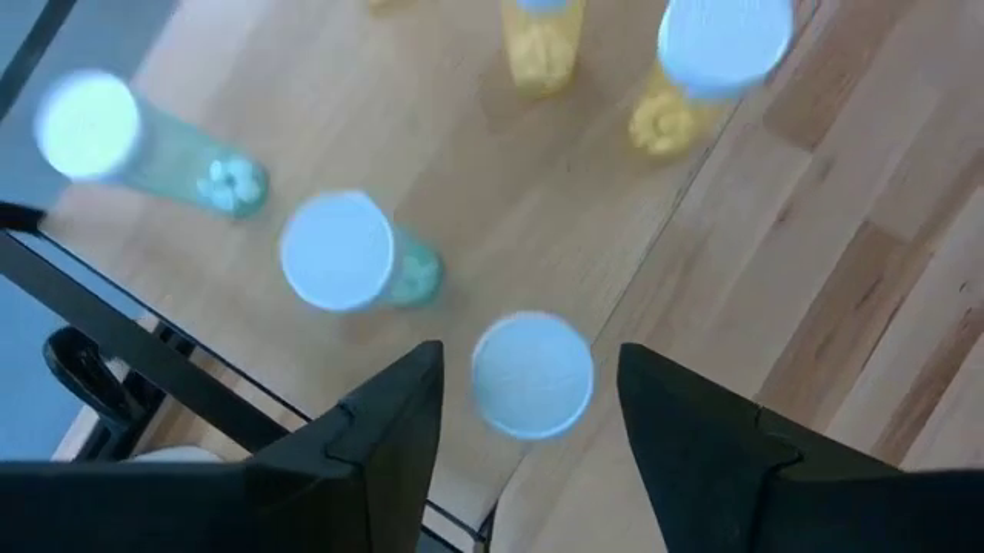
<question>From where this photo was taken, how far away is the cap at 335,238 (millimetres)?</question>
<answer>110 millimeters</answer>
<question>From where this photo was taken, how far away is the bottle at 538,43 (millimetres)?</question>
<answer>144 millimeters</answer>
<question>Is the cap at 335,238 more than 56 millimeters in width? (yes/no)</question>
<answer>no</answer>
